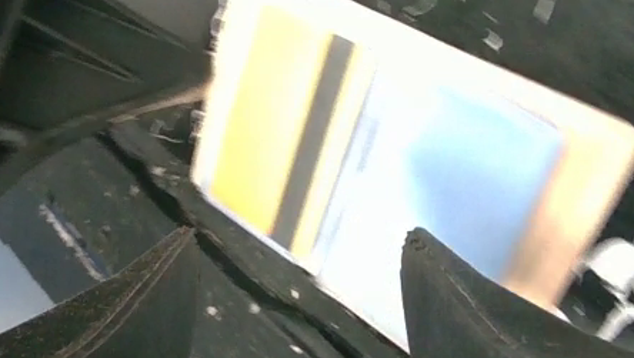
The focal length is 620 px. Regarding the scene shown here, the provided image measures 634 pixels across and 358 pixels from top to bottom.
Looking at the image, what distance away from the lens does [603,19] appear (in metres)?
0.172

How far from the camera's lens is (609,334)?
185mm

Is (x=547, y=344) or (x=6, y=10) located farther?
(x=6, y=10)

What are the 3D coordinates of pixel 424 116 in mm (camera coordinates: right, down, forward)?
(35, -20, 200)

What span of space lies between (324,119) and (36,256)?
26.3cm

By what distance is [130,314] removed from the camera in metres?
0.092

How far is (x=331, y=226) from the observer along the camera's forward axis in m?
0.230

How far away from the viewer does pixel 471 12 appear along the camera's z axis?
0.195 meters

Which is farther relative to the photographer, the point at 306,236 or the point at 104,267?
the point at 104,267

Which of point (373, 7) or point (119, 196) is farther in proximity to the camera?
point (119, 196)

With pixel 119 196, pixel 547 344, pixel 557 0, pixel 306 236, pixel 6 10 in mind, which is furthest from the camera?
pixel 119 196

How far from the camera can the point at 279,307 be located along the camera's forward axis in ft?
0.908

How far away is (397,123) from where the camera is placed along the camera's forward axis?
0.206m

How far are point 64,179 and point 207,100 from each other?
141 millimetres

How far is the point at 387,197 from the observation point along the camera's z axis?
214mm

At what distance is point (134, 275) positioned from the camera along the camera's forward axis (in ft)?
0.360

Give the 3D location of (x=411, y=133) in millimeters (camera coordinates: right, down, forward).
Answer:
(31, -15, 203)

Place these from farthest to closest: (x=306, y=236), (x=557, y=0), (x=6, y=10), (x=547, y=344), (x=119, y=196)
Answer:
1. (x=119, y=196)
2. (x=306, y=236)
3. (x=6, y=10)
4. (x=557, y=0)
5. (x=547, y=344)

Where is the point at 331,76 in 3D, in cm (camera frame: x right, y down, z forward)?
(0.5, -3.6, 21.9)

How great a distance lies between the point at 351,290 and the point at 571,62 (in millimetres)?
110

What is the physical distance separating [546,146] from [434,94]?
0.124 feet

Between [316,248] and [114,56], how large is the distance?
4.15 inches

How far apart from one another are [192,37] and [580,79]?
0.551 ft
